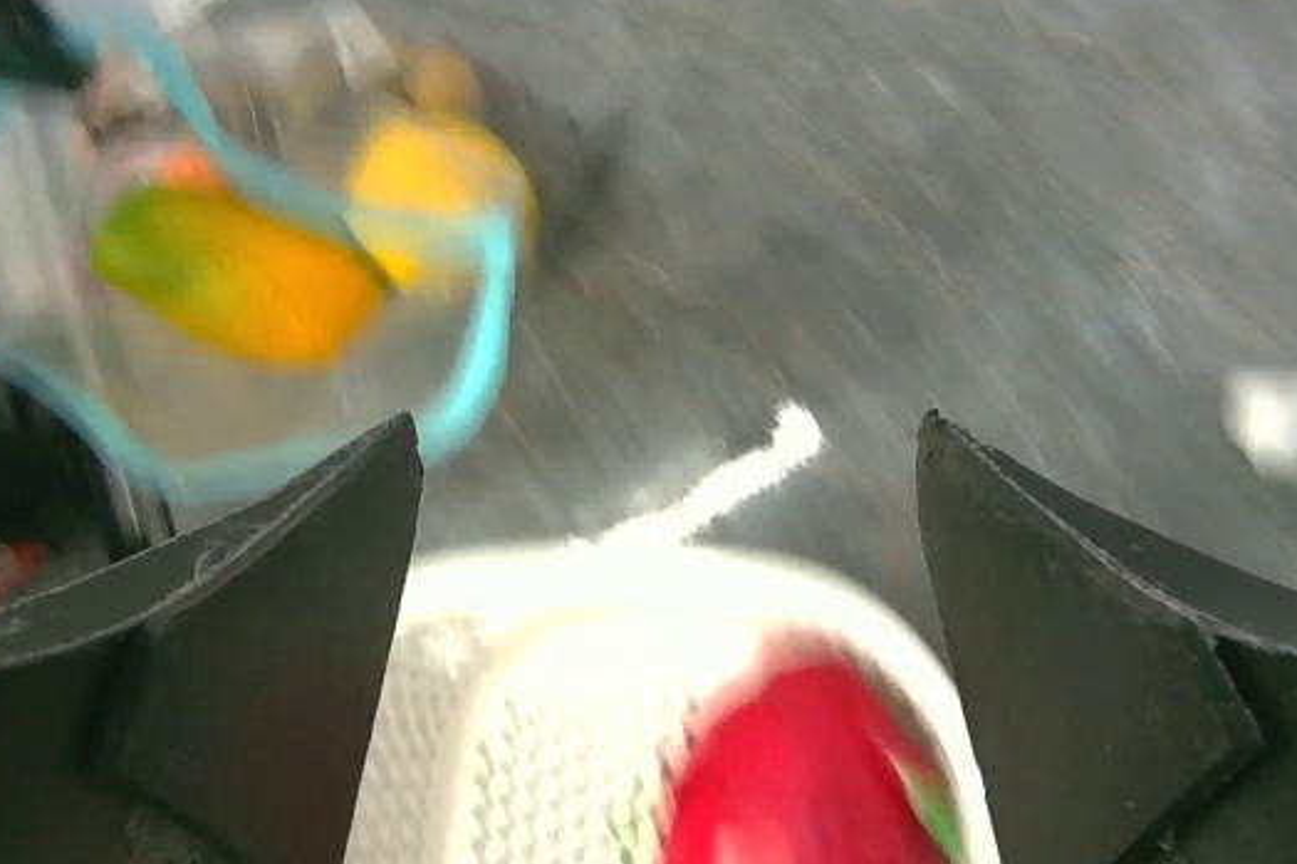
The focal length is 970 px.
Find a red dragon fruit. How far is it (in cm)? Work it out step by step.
Location: (808, 798)
Opposite edges: (674, 777), (941, 777)
Span in the image = 941 - 674 = 267 px
Physical span: about 8.1 cm
Depth = focal length * physical span / span in the image = 970 * 8.1 / 267 = 29.4 cm
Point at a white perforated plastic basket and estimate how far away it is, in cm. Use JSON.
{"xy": [553, 667], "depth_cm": 39.4}
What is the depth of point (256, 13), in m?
0.561
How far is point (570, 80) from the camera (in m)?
0.482
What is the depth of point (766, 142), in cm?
44.1
